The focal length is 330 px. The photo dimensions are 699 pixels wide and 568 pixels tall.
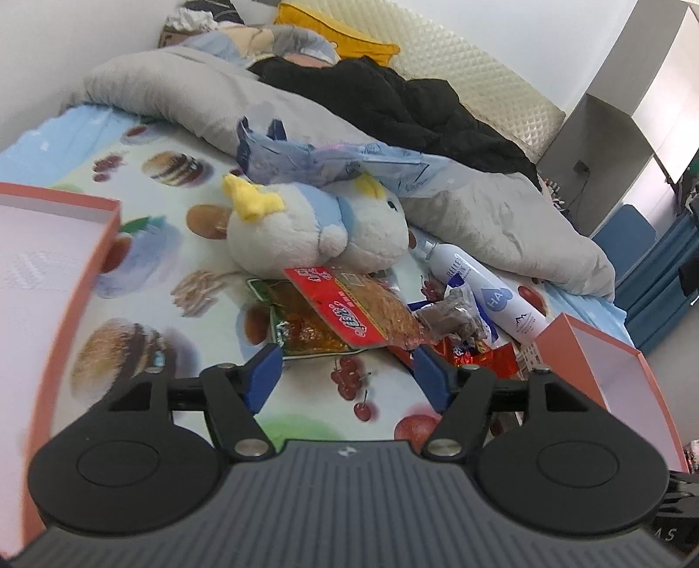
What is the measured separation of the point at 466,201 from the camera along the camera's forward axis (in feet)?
1.854

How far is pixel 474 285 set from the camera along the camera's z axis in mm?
453

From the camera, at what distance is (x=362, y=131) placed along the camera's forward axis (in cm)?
58.8

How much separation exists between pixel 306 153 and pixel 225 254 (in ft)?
0.454

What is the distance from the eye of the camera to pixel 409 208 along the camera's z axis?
54.9 centimetres

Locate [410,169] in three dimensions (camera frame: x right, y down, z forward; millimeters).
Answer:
(72, -121, 362)

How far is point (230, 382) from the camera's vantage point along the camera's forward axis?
90 millimetres

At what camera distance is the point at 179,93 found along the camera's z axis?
16.57 inches

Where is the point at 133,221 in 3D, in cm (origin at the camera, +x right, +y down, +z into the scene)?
(-24.2, -6.0, 30.7)

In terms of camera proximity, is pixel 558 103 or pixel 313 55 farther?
pixel 558 103

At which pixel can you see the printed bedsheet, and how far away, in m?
(183, 279), 0.291 m

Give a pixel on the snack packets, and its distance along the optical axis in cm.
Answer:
(349, 318), 26.1 cm

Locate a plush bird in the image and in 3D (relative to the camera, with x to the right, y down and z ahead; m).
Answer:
[315, 227], at (-0.031, -0.043, 0.301)

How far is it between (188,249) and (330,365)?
0.628 ft

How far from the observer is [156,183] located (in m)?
0.364

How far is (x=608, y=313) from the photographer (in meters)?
0.809

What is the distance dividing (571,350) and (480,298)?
0.162m

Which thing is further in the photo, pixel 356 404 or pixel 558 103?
pixel 558 103

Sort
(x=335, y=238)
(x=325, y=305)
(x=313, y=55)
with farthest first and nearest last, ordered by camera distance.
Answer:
(x=313, y=55), (x=335, y=238), (x=325, y=305)

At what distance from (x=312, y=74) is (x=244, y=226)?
1.621 ft
